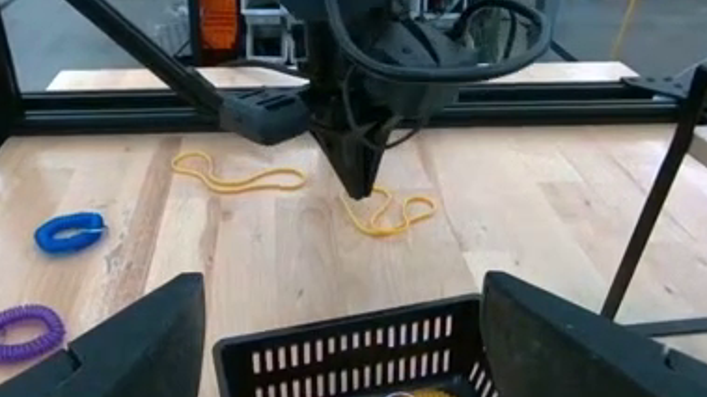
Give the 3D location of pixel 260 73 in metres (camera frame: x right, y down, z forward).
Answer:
(-0.116, -0.154, 0.734)

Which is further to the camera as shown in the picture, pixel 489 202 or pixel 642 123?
pixel 642 123

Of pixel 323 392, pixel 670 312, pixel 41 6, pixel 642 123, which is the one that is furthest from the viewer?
pixel 41 6

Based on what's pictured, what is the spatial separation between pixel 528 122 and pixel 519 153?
6.6cm

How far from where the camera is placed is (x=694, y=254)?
1.597 ft

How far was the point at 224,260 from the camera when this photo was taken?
447 mm

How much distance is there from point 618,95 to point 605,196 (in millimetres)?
202

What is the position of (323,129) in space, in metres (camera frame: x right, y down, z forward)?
(-0.020, -0.044, 0.386)

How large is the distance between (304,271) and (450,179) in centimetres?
18.6

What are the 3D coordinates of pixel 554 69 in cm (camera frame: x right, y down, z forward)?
(24.6, -16.0, 77.9)

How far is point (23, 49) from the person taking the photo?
2898mm

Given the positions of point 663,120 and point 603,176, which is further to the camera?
point 663,120

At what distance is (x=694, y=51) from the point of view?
3191 mm

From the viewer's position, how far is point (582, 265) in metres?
0.468

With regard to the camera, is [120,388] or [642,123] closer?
[120,388]

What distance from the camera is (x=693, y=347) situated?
15.90 inches

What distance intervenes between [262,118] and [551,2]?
235.3 cm

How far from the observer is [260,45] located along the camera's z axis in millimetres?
2306

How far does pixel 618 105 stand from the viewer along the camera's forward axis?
677 millimetres

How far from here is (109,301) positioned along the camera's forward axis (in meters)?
0.400

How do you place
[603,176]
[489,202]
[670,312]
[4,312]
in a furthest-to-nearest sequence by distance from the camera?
[603,176] > [489,202] > [670,312] > [4,312]

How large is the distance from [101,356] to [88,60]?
308.7cm

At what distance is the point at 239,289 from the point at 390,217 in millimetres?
149
